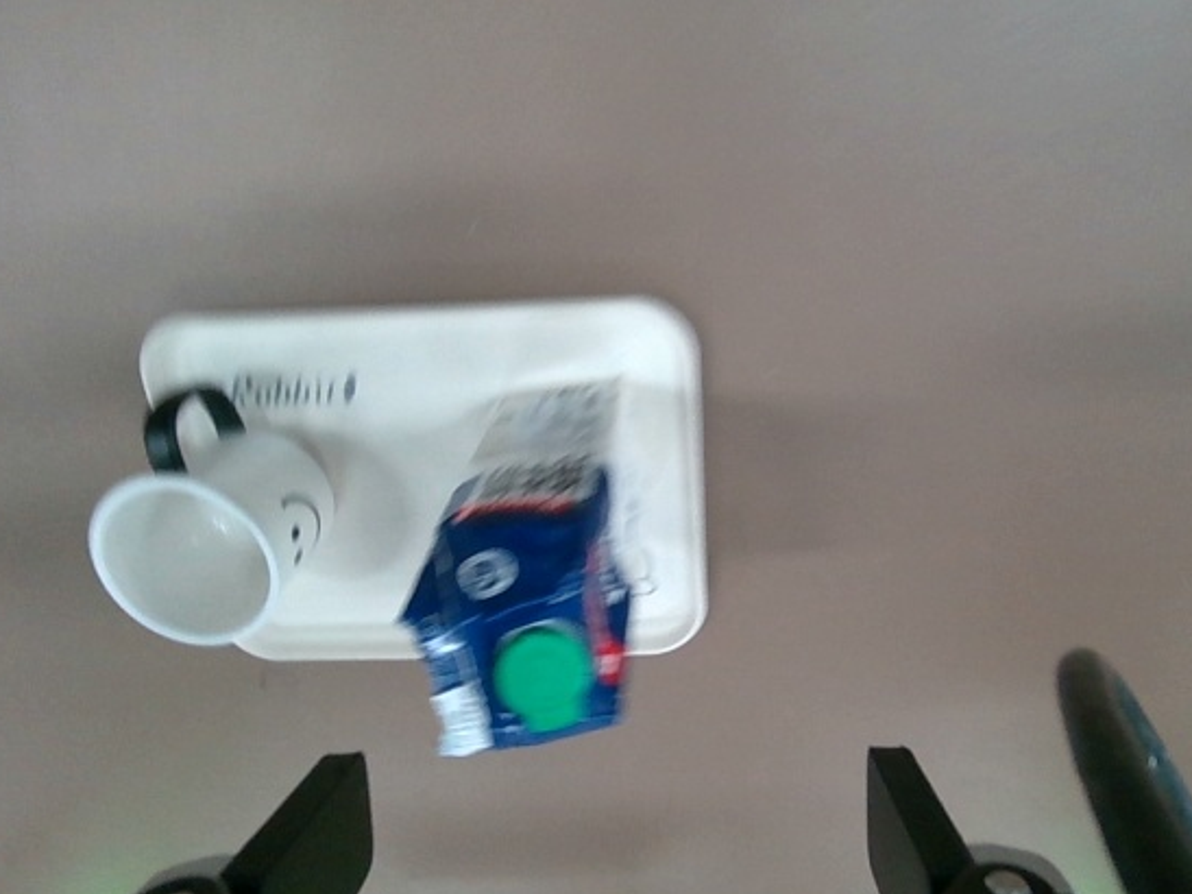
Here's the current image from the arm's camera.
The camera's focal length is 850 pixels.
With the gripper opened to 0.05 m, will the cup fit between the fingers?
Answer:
no
